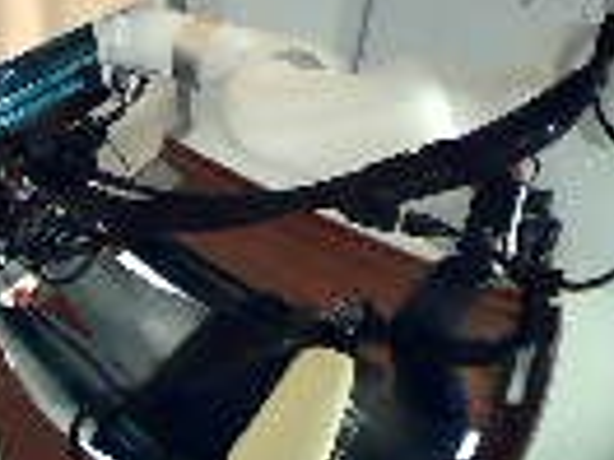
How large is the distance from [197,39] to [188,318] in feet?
1.949

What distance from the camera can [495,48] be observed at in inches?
37.03

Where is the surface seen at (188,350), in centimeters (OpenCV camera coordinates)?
(-20.9, 25.3, 72.5)

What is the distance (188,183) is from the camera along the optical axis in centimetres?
184.6

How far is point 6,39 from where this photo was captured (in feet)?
0.716

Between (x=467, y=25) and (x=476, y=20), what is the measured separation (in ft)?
0.103

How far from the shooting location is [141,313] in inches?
28.96

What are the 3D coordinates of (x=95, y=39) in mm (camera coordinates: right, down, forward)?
(-271, -228, 356)

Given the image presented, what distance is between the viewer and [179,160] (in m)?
1.784

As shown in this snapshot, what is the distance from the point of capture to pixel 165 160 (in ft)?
6.023

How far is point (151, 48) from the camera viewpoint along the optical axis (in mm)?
364

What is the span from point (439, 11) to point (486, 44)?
0.558ft

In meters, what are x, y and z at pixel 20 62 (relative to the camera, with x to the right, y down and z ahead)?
(-0.325, -0.161, 0.286)

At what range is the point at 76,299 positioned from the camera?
74.2 cm

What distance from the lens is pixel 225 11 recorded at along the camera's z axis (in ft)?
3.786
